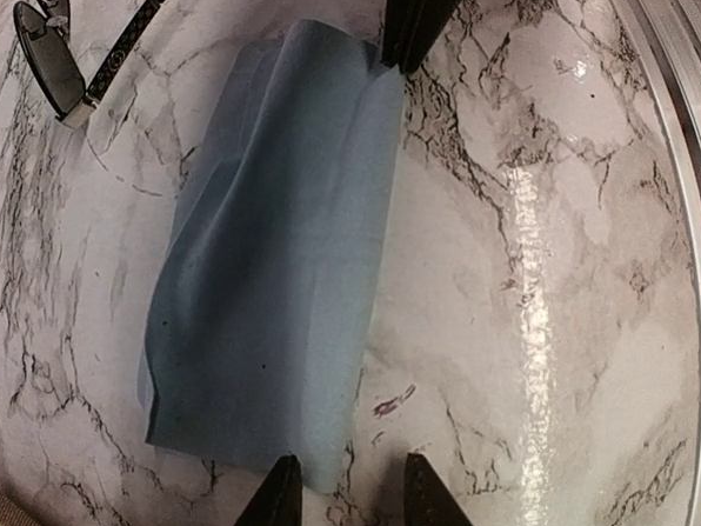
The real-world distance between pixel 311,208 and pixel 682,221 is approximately 12.0 cm.
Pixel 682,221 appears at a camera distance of 9.8 cm.
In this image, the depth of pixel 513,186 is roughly 10.7 cm.
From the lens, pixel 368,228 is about 10.8 cm away.
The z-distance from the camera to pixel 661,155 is 10.2 cm.
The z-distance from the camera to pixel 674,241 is 9.7 cm.
